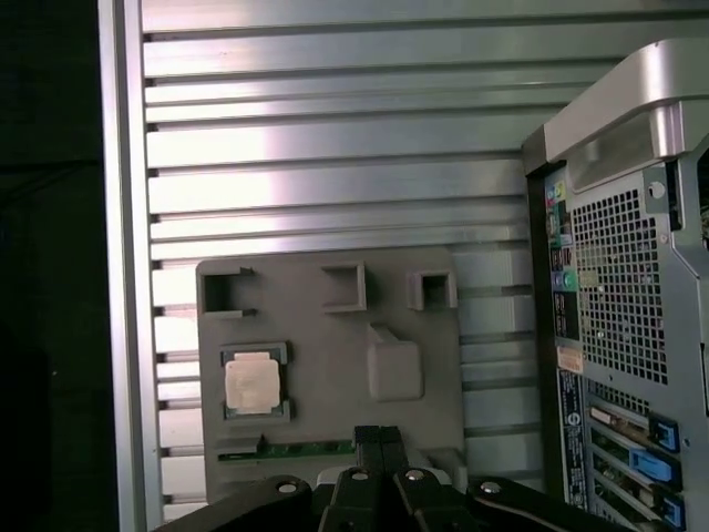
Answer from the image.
> The spot at pixel (75, 256) is how far from the camera? Answer in inches.
47.7 inches
> Depth to the grey fixture located at (334, 334), please. Answer in inches.
14.6 inches
> Which is closer: the cpu located at (252, 382), the spot at pixel (92, 419)?
the cpu located at (252, 382)
